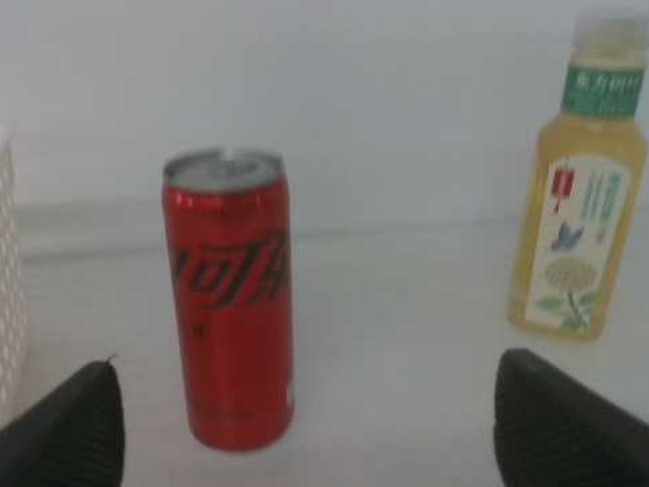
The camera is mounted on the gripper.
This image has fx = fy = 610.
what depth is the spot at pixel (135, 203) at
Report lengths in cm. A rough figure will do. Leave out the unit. 50
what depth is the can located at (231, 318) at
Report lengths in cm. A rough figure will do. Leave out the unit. 26
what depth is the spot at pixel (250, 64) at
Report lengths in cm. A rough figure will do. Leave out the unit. 47
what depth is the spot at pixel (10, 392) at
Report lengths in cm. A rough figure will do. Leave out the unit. 33
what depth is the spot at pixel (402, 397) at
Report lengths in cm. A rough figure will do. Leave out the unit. 36
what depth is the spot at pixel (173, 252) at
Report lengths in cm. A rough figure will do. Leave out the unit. 26
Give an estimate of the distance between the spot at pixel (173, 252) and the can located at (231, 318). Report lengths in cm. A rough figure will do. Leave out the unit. 4
